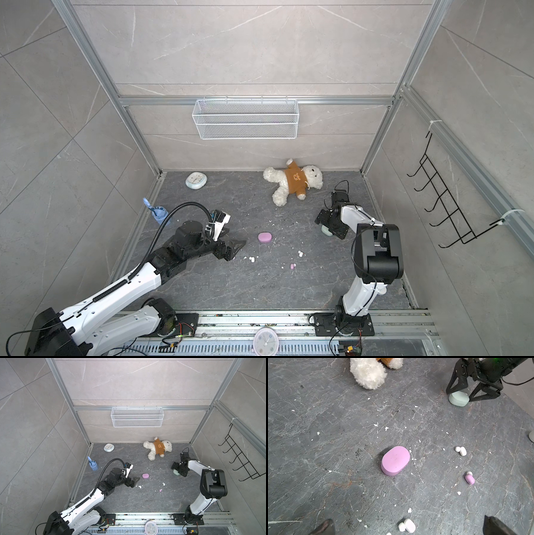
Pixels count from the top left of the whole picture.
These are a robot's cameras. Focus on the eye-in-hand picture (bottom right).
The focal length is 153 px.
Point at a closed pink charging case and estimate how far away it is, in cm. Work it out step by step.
Location: (395, 459)
Edges: (382, 471), (407, 450)
Span in pixels = sqrt((407 - 382)**2 + (471 - 450)**2) = 33 px
True span ~ 6.2 cm
Distance = focal length * true span / span in pixels = 153 * 6.2 / 33 = 28.7 cm
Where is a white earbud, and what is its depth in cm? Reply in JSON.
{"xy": [407, 525], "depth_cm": 24.7}
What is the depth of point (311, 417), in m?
0.306
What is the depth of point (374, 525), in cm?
24.4
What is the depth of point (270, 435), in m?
0.266
